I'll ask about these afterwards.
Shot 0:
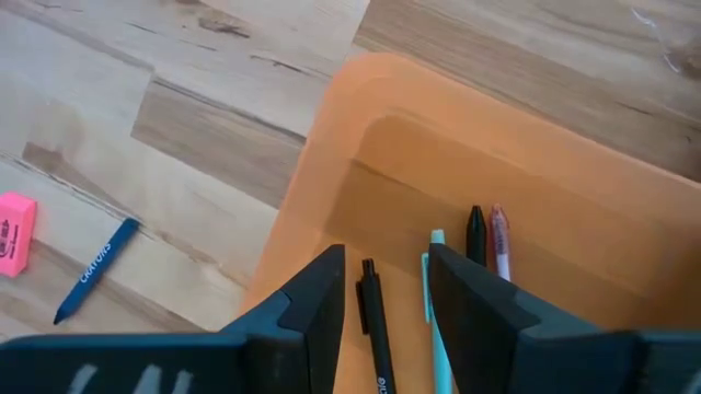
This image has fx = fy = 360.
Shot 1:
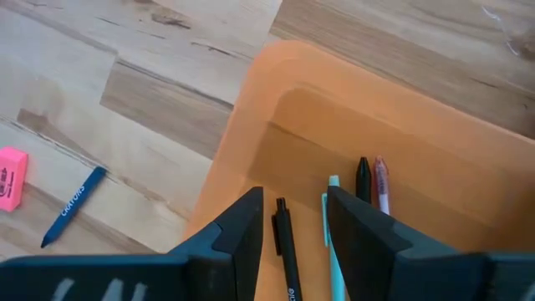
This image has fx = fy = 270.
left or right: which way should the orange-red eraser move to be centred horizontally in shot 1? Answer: right
